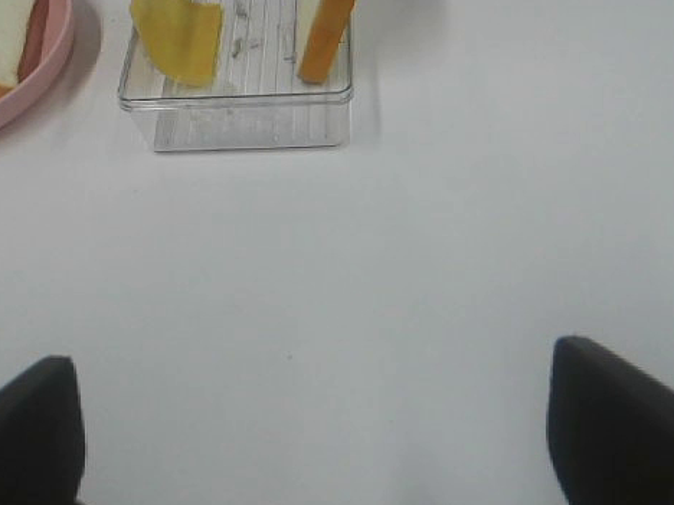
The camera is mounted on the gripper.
How far off is point (174, 253) from whoever took this picture?
1: 15.7 inches
2: 9.2 inches
1
How far apart, point to point, are point (101, 369) and point (134, 154)?
1: 5.6 inches
2: 2.6 inches
1
What's the range from the camera to point (134, 154)?
1: 36.6 inches
2: 77.3 inches
3: 8.2 inches
4: 17.3 inches
4
From the camera, how far is point (101, 369)?
1: 14.4 inches
2: 9.4 inches
1
How far back from the lens is point (172, 451)?
1: 13.5 inches
2: 26.5 inches
1
Point (54, 130) vs point (396, 297), which is nearer the lens?
1: point (396, 297)
2: point (54, 130)
1
If I drew a straight line from point (396, 297) to point (39, 71), how long would it be?
1: 21.1 inches
2: 5.1 inches
3: 10.4 inches
3
the depth at point (39, 71)?
1: 17.3 inches
2: 25.8 inches
1
